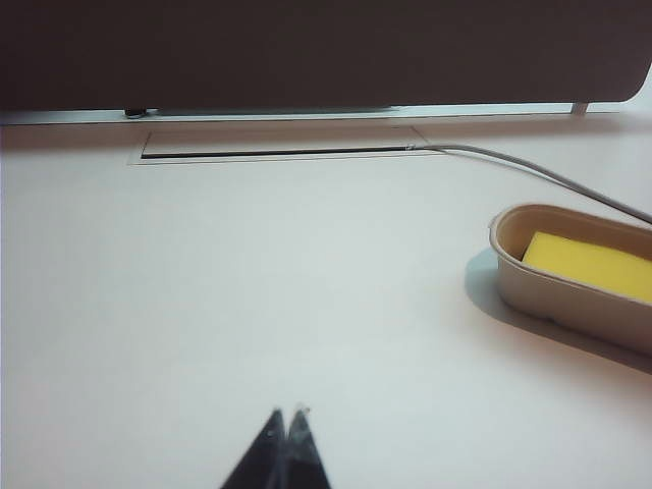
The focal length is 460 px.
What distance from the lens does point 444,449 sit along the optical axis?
0.245 m

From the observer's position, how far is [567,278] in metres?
0.296

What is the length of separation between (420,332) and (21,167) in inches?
18.69

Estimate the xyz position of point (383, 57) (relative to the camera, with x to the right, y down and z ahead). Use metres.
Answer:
(0.068, -0.262, 0.644)

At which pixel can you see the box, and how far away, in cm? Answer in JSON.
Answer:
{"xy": [571, 290], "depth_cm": 29.8}

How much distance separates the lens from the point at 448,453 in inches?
9.57

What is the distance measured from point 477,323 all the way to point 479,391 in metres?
0.062

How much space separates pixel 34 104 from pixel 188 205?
0.320m

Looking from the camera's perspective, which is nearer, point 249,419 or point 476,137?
point 249,419

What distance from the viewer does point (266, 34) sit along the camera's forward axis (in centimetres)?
60.0

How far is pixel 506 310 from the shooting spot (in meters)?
0.343

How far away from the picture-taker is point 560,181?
0.538 m

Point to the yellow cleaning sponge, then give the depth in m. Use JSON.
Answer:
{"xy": [591, 265], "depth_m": 0.339}

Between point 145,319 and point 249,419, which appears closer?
point 249,419

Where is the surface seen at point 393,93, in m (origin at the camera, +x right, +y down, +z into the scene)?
(0.086, -0.223, 0.678)

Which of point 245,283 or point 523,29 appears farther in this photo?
point 523,29

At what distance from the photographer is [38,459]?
0.231 metres

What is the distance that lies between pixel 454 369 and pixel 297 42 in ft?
1.603

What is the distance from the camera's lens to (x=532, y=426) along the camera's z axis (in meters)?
0.259
